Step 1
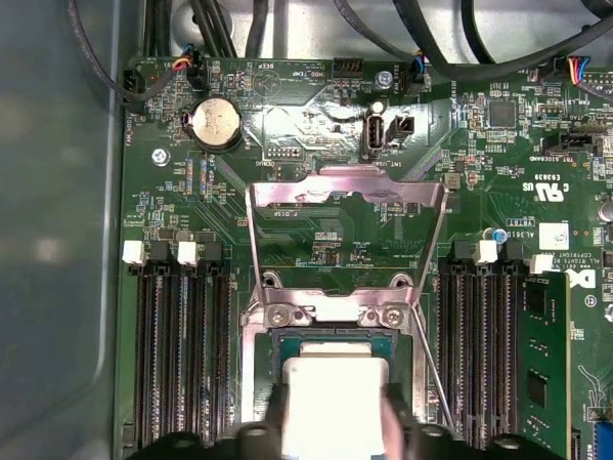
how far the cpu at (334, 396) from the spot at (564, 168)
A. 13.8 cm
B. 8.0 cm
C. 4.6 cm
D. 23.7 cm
A. 13.8 cm
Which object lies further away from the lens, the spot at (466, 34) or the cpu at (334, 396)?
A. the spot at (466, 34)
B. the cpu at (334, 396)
A. the spot at (466, 34)
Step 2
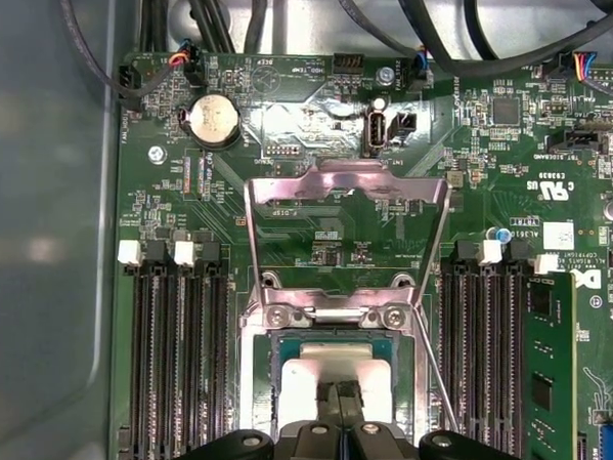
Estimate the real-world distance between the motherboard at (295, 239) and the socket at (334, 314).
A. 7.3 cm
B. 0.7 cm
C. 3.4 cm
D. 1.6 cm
C. 3.4 cm
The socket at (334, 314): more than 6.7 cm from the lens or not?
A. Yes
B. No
A. Yes
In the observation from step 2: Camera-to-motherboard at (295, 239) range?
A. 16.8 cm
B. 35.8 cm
A. 16.8 cm
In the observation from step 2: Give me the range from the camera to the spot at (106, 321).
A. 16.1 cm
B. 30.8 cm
A. 16.1 cm
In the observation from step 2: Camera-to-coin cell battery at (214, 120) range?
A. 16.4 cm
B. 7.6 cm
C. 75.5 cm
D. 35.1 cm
A. 16.4 cm
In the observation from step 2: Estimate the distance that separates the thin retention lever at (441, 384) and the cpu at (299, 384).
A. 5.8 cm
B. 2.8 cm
A. 5.8 cm
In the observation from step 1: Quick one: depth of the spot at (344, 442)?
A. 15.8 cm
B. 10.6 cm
A. 15.8 cm
